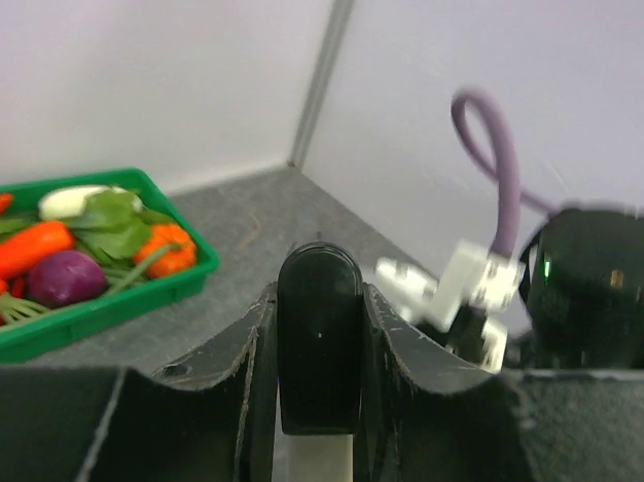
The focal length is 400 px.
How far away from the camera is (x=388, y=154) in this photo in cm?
80.7

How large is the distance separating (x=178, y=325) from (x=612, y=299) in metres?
0.479

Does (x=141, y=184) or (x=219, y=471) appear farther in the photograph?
(x=141, y=184)

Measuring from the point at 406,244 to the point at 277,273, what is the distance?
30.0cm

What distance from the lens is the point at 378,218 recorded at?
855mm

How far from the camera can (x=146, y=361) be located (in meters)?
0.471

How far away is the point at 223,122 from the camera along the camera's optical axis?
749 millimetres

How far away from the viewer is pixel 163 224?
22.88 inches

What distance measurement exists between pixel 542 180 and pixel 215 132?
22.47 inches

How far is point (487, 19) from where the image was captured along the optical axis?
0.617 metres

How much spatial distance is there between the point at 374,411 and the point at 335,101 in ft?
2.704

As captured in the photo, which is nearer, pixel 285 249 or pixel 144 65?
pixel 144 65

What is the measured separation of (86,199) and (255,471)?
518mm

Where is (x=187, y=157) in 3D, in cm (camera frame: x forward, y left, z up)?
(73.7, 24.4, 15.2)

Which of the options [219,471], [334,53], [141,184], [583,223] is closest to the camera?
[219,471]

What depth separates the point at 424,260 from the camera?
79.9 cm

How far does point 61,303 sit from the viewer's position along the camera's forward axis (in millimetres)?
441

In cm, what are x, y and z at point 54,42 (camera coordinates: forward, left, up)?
(48.7, 32.3, 23.9)

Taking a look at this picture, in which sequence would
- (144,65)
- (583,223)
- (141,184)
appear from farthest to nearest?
(141,184) > (144,65) > (583,223)

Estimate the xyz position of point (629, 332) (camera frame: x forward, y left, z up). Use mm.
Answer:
(166, -129, -39)

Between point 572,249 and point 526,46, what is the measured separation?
552 millimetres

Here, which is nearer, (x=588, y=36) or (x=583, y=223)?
(x=583, y=223)

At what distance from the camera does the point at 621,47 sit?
0.522 m
